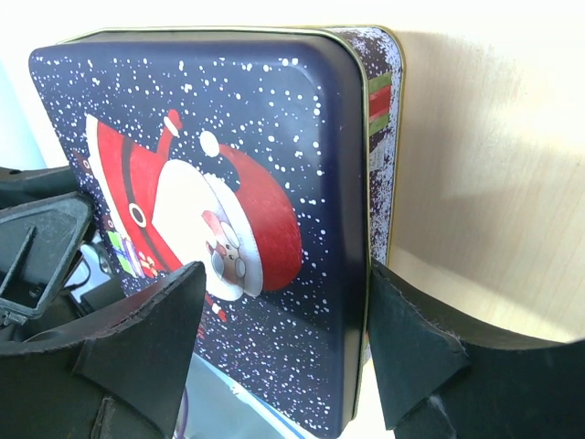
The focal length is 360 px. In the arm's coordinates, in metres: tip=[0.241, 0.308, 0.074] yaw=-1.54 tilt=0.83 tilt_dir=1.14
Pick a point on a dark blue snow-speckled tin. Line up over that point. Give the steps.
Dark blue snow-speckled tin: pixel (216, 145)
Where the gripper would land: (281, 268)
Gap right in the picture ≈ -0.011 m
Gap up in the picture ≈ 0.053 m
Picture right, in the arm's axes = (cos(yaw), sin(yaw)) = (cos(-1.54), sin(-1.54)) = (0.031, -1.000)
Picture up, in the arm's axes = (-sin(yaw), cos(yaw)) = (1.000, 0.031)
Move = gap right × picture right + gap up × picture up = -0.011 × (0.031, -1.000) + 0.053 × (1.000, 0.031) = (0.053, 0.013) m
New position = tip + move = (0.241, 0.308) + (0.053, 0.013) = (0.294, 0.321) m
Length of the move = √(0.053² + 0.013²) = 0.055 m
Lined up to begin with (within 0.02 m)? 0.055 ≥ 0.02, so no
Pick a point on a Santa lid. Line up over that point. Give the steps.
Santa lid: pixel (260, 200)
Where the gripper would land: (281, 268)
Gap right in the picture ≈ 0.006 m (measured parallel to the ground, though from here the point appears left of the landing spot)
Gap up in the picture ≈ 0.039 m
Picture right, in the arm's axes = (cos(yaw), sin(yaw)) = (cos(-1.54), sin(-1.54)) = (0.031, -1.000)
Picture up, in the arm's axes = (-sin(yaw), cos(yaw)) = (1.000, 0.031)
Move = gap right × picture right + gap up × picture up = 0.006 × (0.031, -1.000) + 0.039 × (1.000, 0.031) = (0.039, -0.005) m
New position = tip + move = (0.241, 0.308) + (0.039, -0.005) = (0.280, 0.303) m
Length of the move = √(0.039² + (-0.005)²) = 0.039 m
Lined up to begin with (within 0.02 m)? 0.039 ≥ 0.02, so no
